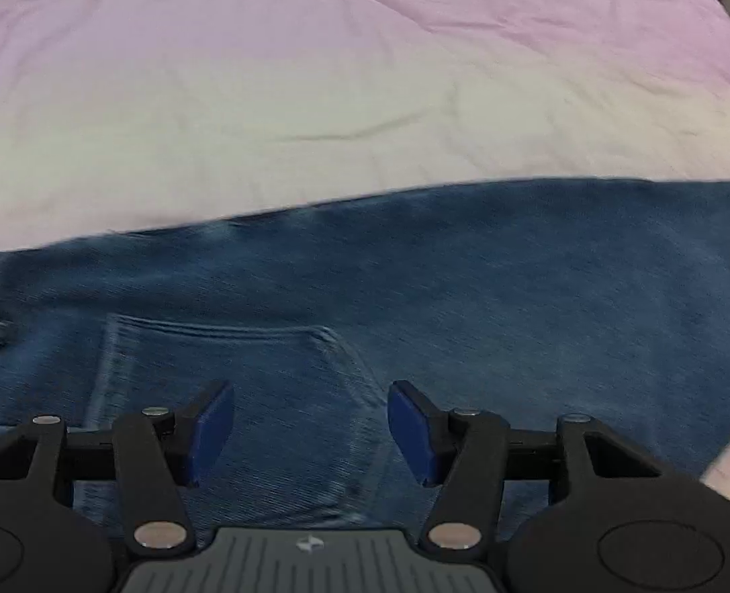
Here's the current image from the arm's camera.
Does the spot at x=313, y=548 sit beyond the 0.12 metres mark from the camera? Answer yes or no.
no
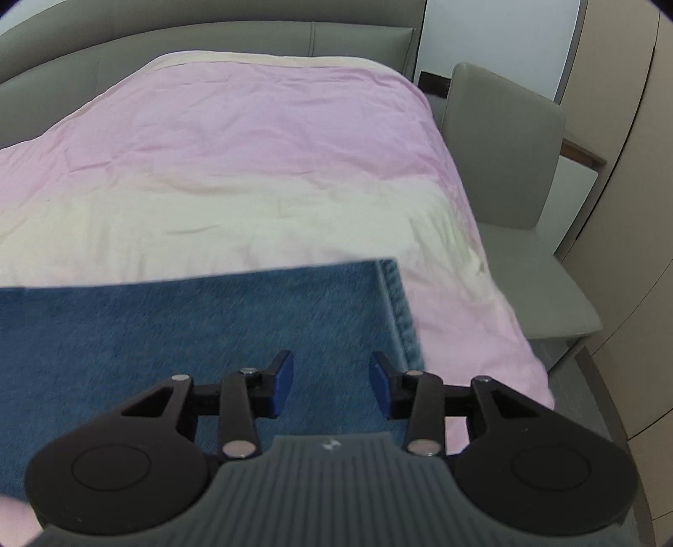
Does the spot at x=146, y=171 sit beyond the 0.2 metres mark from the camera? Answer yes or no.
yes
